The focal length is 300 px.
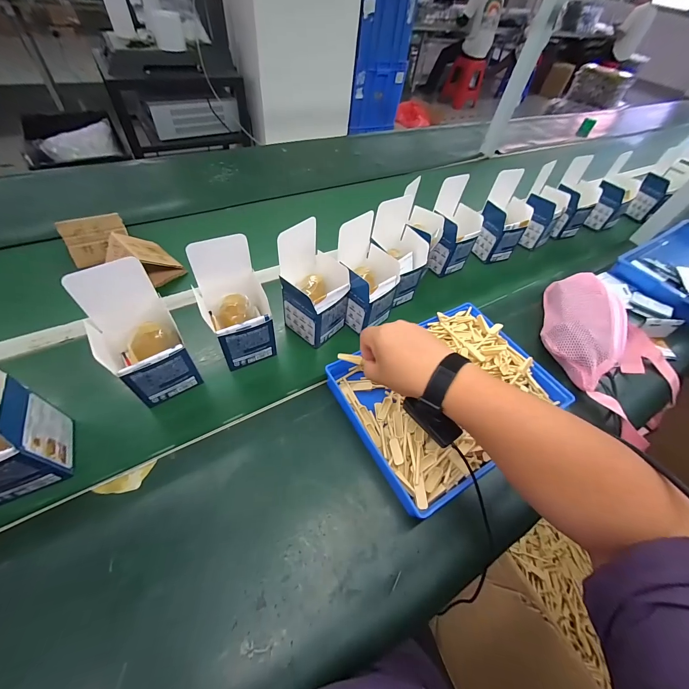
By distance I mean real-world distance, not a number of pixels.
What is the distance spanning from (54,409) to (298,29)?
89.83 inches

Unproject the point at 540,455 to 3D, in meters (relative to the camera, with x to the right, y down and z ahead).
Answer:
(0.181, 0.103, 0.279)

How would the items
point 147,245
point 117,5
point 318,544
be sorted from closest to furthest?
point 318,544 < point 147,245 < point 117,5

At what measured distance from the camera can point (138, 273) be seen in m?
0.375

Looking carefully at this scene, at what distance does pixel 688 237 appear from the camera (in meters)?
0.857

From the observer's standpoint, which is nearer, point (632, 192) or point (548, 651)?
point (548, 651)

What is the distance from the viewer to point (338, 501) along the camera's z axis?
390mm

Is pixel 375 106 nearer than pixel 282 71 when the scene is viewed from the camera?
No

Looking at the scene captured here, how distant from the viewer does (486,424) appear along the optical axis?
301 millimetres

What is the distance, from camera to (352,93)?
2.026 m

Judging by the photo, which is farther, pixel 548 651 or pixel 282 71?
pixel 282 71

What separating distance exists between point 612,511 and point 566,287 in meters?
0.508

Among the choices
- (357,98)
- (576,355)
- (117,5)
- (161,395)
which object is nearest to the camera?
(161,395)

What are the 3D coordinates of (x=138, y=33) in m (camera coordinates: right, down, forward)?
(-1.111, -1.681, 1.594)

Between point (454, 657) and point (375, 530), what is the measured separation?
0.328 m

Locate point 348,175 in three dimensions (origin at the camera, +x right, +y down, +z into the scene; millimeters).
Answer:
(11, -536, 949)

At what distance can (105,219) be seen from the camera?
581 millimetres

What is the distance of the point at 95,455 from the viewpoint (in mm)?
445

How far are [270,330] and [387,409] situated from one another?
21.3 centimetres

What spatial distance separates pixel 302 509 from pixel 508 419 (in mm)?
267

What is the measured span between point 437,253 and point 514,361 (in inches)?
11.49

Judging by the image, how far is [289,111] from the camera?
195.6 centimetres

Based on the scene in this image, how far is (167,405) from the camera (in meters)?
0.450
